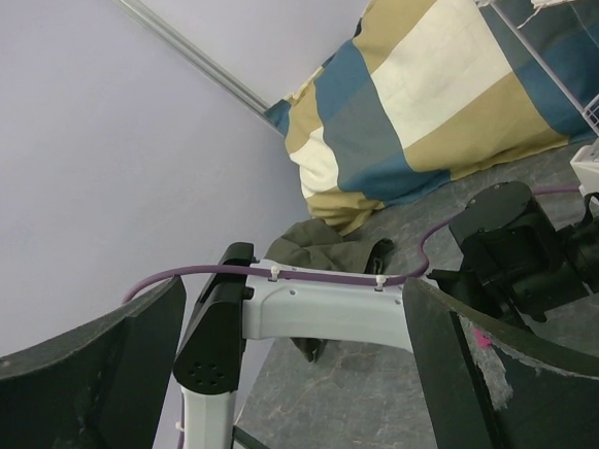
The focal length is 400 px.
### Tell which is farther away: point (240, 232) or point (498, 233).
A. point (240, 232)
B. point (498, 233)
A

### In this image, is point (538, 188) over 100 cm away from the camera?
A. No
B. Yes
A

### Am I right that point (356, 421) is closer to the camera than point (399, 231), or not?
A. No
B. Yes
B

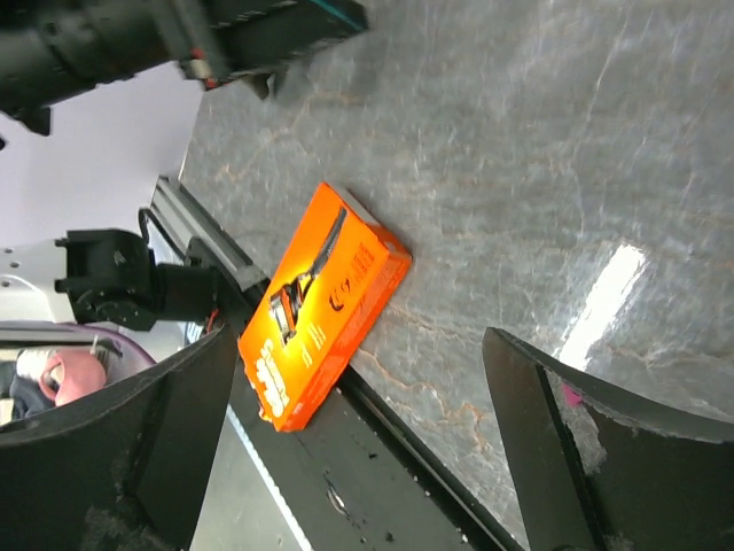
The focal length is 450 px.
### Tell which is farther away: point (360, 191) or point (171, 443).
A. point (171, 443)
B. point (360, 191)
B

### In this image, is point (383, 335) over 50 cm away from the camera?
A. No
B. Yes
A

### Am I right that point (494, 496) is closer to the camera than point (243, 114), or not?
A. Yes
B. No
A

